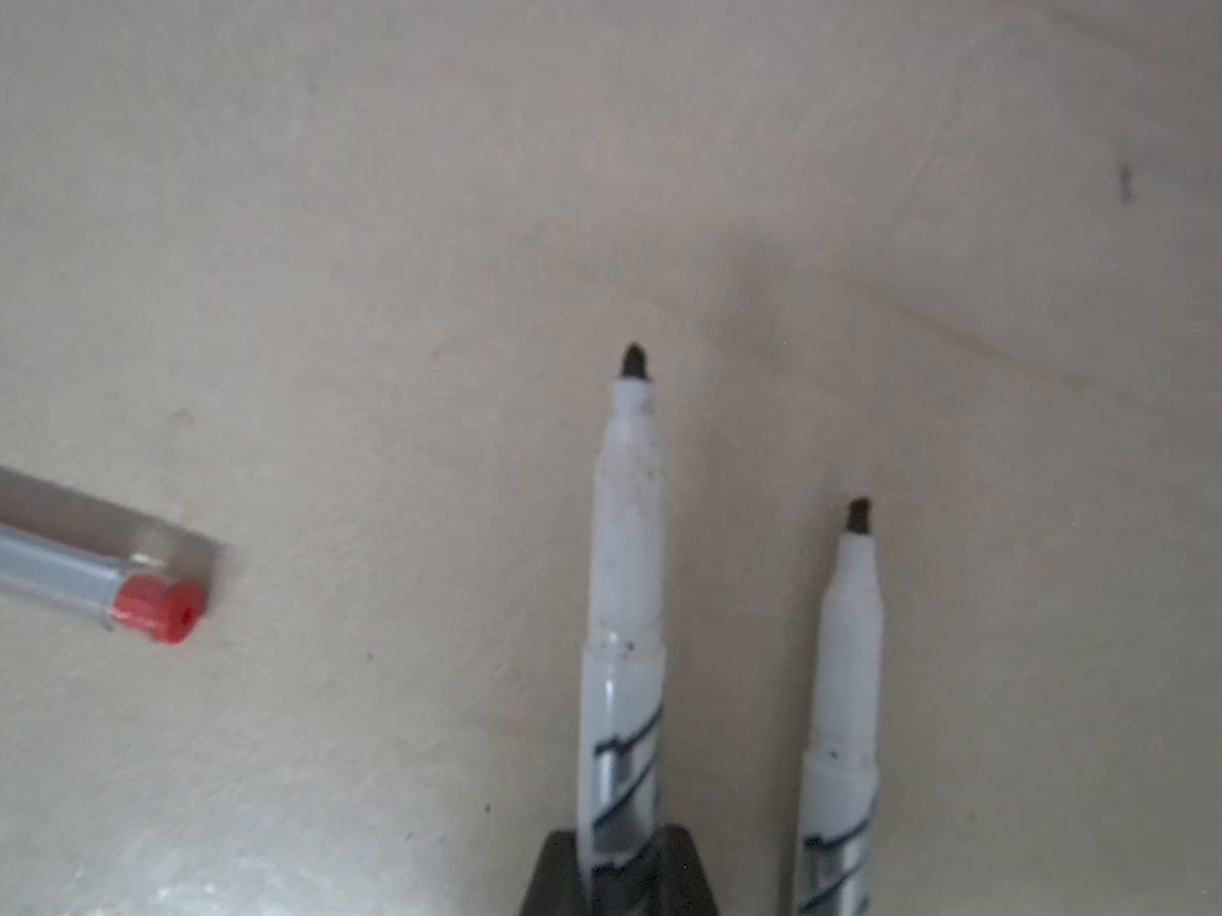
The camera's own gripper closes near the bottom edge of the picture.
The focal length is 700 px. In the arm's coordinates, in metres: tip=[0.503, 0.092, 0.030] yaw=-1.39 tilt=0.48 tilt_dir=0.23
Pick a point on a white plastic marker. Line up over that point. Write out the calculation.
White plastic marker: pixel (842, 782)
Going straight down, the gripper lands at: (606, 881)
Gap right in the picture ≈ 0.032 m
Gap up in the picture ≈ 0.012 m
Picture right, in the arm's axes = (cos(yaw), sin(yaw)) = (cos(-1.39), sin(-1.39)) = (0.180, -0.984)
Picture up, in the arm's axes = (-sin(yaw), cos(yaw)) = (0.984, 0.180)
Move = gap right * picture right + gap up * picture up = 0.032 * (0.180, -0.984) + 0.012 * (0.984, 0.180) = (0.018, -0.029) m
New position = tip + move = (0.503, 0.092) + (0.018, -0.029) = (0.521, 0.063) m
Distance to move = sqrt(0.018^2 + (-0.029)^2) = 0.034 m
Lined up before the move (within 0.02 m)? 0.034 >= 0.02, so no
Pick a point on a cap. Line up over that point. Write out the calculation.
Cap: pixel (155, 606)
Going straight down, the gripper lands at: (606, 881)
Gap right in the picture ≈ -0.061 m
Gap up in the picture ≈ 0.034 m
Picture right, in the arm's axes = (cos(yaw), sin(yaw)) = (cos(-1.39), sin(-1.39)) = (0.180, -0.984)
Picture up, in the arm's axes = (-sin(yaw), cos(yaw)) = (0.984, 0.180)
Move = gap right * picture right + gap up * picture up = -0.061 * (0.180, -0.984) + 0.034 * (0.984, 0.180) = (0.022, 0.066) m
New position = tip + move = (0.503, 0.092) + (0.022, 0.066) = (0.525, 0.158) m
Distance to move = sqrt(0.022^2 + 0.066^2) = 0.070 m
Lined up before the move (within 0.02 m)? 0.070 >= 0.02, so no
